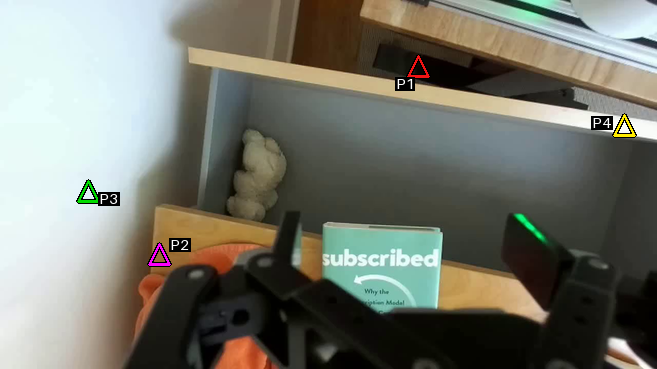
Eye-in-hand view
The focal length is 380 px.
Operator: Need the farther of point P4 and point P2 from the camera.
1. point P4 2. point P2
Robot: 2
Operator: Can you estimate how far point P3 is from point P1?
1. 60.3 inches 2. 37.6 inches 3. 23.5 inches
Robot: 2
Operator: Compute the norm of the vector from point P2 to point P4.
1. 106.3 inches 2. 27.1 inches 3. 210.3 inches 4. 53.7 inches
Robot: 2
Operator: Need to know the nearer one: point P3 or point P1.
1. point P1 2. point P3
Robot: 2
